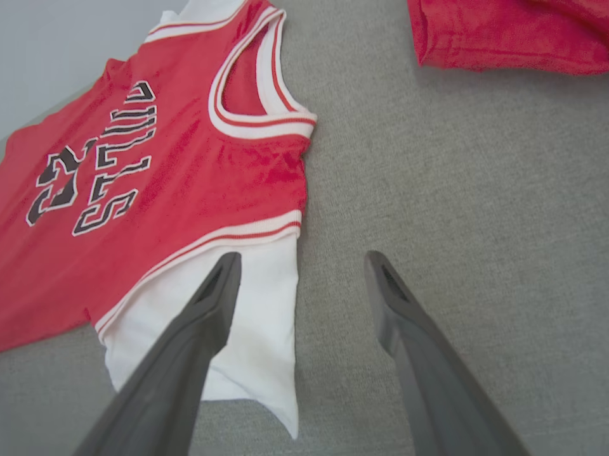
1. Determine whether the white sleeve @ column 248, row 329 is located at a distance greater than 4 inches from the camera.
yes
2. Could you estimate how far pixel column 257, row 349 is from the camera? [inches]
~6.7 inches
3. What is the depth value of pixel column 189, row 273? [inches]
~7.3 inches
